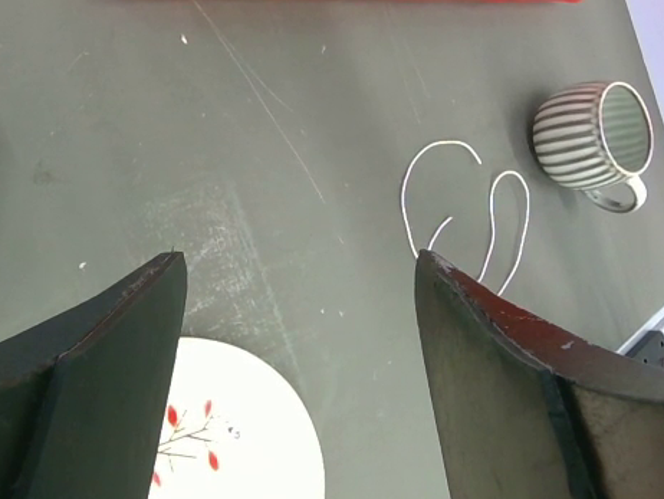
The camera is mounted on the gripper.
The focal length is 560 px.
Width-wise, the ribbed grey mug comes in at 0.11 m.
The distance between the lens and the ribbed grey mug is 0.48 m.
